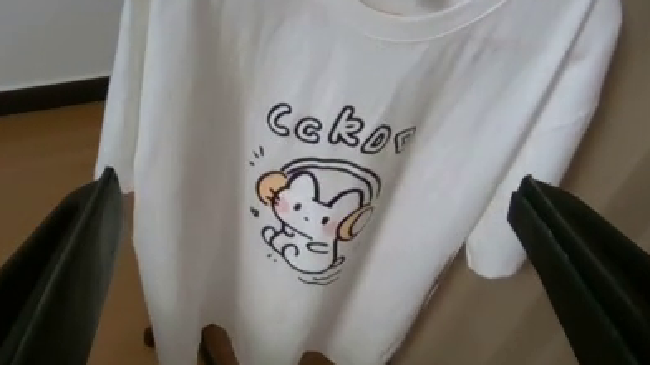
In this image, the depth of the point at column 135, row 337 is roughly 1.317 m.
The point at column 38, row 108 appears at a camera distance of 1.805 m.
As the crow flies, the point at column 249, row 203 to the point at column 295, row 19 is 0.239 m.
